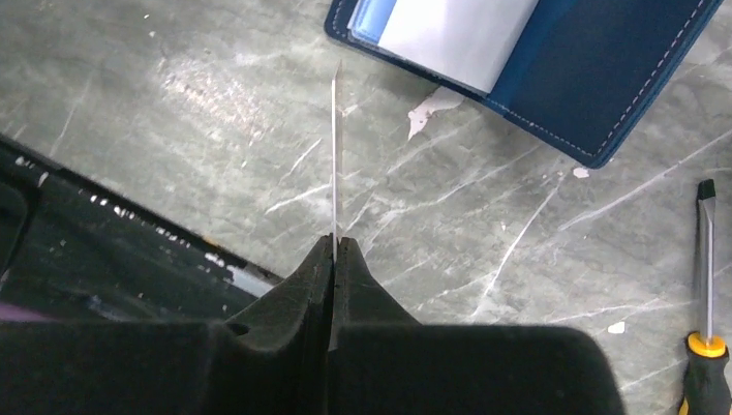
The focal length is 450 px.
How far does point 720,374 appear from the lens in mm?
262

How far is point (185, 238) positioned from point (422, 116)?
0.455 ft

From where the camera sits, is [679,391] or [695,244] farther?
[679,391]

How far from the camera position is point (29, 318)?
0.247 meters

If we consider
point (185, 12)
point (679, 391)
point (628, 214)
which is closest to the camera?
point (185, 12)

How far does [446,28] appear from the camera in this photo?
0.166 meters

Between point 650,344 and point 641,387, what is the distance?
3.5 centimetres

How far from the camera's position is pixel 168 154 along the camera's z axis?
0.217m

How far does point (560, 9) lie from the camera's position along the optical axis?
0.173 m

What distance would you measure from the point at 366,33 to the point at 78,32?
128mm

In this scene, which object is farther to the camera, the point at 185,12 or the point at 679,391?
the point at 679,391

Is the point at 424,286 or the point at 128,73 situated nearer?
the point at 128,73

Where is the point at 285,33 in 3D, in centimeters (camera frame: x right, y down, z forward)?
(-3.6, -7.7, 19.5)

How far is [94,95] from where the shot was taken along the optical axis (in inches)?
8.00

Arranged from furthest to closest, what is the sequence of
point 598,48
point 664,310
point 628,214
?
point 664,310 > point 628,214 > point 598,48

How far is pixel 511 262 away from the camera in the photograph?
249 mm

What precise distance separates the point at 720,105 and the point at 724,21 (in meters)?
0.039

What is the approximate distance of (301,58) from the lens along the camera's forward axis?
7.86 inches

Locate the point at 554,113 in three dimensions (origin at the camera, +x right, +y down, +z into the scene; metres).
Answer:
(0.068, -0.034, 0.162)

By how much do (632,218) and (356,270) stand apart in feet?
0.639

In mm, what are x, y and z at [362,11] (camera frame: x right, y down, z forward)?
(-2, -82, 185)

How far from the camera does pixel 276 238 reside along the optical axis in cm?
23.8
